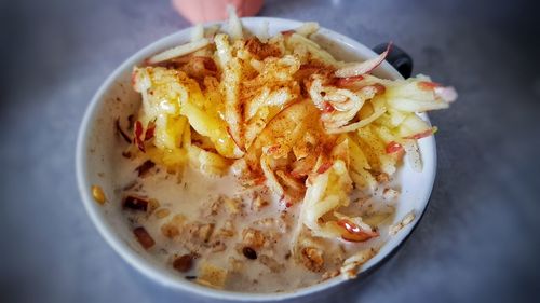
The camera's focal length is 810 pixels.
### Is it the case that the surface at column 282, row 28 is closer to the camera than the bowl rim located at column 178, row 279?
no

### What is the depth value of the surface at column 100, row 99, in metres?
0.319 m

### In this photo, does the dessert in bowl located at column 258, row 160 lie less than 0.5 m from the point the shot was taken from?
yes

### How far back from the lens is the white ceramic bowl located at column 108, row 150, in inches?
12.5 in

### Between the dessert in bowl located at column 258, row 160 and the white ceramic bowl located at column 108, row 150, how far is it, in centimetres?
5.9 cm

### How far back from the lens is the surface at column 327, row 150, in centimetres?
30.6 cm

